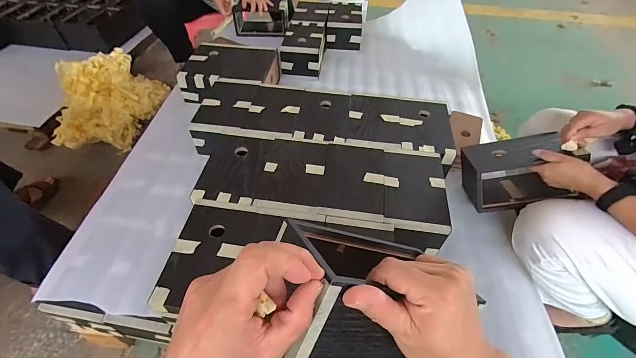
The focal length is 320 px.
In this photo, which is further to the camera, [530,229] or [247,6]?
[247,6]

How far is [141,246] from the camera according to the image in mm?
716

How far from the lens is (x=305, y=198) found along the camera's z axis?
2.224 ft

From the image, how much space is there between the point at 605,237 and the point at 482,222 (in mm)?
226

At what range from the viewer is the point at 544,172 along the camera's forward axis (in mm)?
663

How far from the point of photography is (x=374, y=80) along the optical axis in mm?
1197

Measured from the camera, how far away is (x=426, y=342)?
250 mm

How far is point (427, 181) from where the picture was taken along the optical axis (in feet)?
2.328

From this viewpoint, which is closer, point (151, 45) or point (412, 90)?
point (412, 90)

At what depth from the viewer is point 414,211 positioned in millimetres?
663

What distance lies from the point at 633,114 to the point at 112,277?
1142 mm

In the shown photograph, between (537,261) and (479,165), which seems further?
(479,165)

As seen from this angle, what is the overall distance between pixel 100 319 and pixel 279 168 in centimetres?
45.8

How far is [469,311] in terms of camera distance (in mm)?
264

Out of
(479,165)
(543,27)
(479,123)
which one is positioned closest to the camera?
(479,165)

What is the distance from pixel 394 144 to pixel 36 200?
1198 millimetres

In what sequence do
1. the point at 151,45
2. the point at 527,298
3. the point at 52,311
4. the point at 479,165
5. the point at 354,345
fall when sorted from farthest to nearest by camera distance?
the point at 151,45 > the point at 479,165 > the point at 527,298 > the point at 52,311 > the point at 354,345

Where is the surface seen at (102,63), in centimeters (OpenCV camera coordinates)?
(-78.6, -42.2, 116.1)

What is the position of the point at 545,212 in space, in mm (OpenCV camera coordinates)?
(456, 67, 637)

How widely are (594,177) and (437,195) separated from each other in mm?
283

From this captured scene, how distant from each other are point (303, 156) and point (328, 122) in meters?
0.145

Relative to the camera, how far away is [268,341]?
216 mm

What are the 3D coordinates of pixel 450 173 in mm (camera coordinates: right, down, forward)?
(359, -14, 860)
